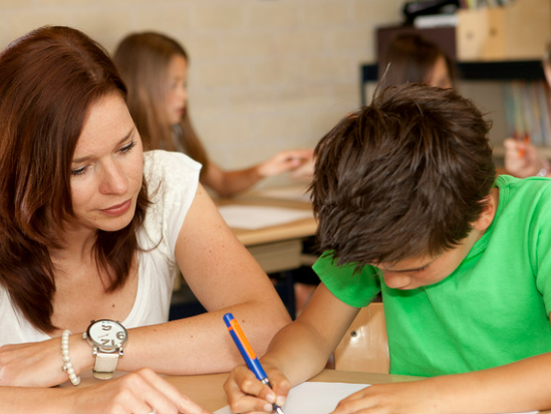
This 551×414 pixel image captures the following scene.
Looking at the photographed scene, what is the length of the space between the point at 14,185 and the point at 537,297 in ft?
2.66

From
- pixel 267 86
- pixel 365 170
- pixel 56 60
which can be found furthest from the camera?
pixel 267 86

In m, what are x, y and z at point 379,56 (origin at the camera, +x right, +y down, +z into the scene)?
(0.48, -0.70, 3.78)

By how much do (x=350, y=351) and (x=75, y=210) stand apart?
0.52 metres

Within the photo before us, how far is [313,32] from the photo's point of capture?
375 centimetres

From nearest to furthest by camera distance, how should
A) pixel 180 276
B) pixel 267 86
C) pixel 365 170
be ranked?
pixel 365 170 < pixel 180 276 < pixel 267 86

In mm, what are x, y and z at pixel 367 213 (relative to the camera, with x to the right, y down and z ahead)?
(114, 8, 1004)

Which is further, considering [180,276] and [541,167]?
[541,167]

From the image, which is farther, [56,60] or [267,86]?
[267,86]

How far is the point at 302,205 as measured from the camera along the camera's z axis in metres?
2.90

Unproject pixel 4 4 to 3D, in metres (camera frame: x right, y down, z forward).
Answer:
(-0.96, -0.71, 2.86)

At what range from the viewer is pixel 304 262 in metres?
2.92

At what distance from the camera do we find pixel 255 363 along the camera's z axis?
3.56 ft

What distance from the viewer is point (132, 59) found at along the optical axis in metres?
2.89

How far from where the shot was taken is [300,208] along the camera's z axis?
284cm

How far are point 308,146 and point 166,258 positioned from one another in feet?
7.91

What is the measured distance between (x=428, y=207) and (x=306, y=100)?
9.24 ft

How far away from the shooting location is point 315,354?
3.98 ft

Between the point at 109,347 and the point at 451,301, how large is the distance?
20.1 inches

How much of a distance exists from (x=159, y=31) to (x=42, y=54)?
6.72ft

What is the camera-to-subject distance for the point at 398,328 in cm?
130

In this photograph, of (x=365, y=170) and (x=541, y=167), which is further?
(x=541, y=167)

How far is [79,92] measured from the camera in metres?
1.25
